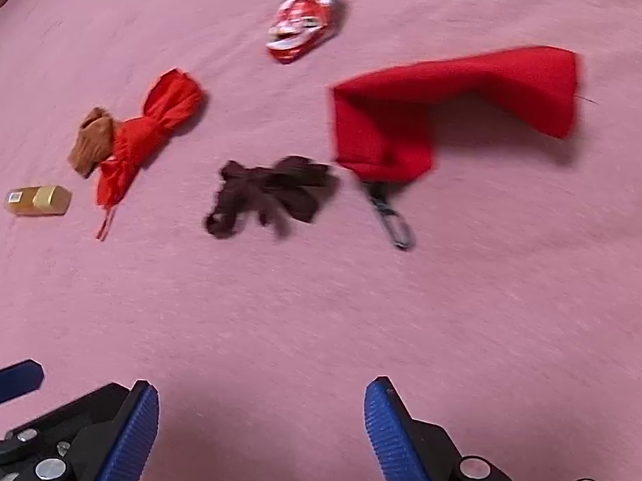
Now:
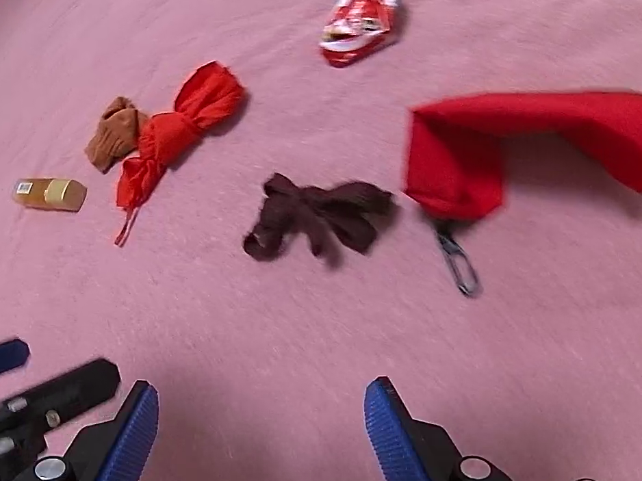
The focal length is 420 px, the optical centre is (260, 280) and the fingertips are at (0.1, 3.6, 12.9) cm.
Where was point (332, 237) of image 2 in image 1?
[280, 211]
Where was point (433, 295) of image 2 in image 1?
[371, 252]
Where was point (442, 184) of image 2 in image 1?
[366, 150]
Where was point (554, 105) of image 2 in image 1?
[457, 66]
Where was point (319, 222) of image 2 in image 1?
[266, 198]
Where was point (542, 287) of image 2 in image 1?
[474, 236]
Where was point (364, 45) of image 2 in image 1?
[305, 41]
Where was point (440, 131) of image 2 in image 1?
[361, 104]
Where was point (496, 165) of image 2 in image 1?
[424, 132]
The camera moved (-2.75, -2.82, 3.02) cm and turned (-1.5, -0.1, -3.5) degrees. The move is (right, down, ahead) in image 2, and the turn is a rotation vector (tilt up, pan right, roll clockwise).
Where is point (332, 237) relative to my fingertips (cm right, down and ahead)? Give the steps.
Match in image 1: (280, 211)
Lens distortion: small
With the camera's turn undone = (280, 211) rotated by (1.5, 0.1, 3.5) degrees = (285, 201)
Shift in x = 285 - 332 = -47 px
Pixels from centre = 285 - 260 = 25 px
Depth = (focal length · move right - pixels from centre · move ahead) / shift = (420 · (-2.75) - 25 · 3.02) / (-47) = (-1155 - 75.5) / (-47) = -1230.5 / (-47) = 26.2 cm
Right of the camera = (x - centre x) · depth / focal length = (332 - 260) · 26.2 / 420 = 4.5 cm
Down from the camera = (y - centre y) · depth / focal length = (237 - 280) · 26.2 / 420 = -2.7 cm
Offset = (right, down, depth) - fingertips = (4.5, -2.7, 26.2) - (0.1, 3.6, 12.9) = (4.4, -6.3, 13.3) cm
Between the fingers? no
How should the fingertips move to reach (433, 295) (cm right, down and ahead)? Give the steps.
Match in image 1: (371, 252)
Lens distortion: too large to triangulate
Depth ≈ 22.5 cm
Right of the camera ≈ 9.8 cm
Down from the camera ≈ 0.9 cm
Offset = (right, down, depth) - fingertips = (9.8, 0.9, 22.5) - (0.1, 3.6, 12.9) = (9.7, -2.7, 9.6) cm
Between the fingers? no
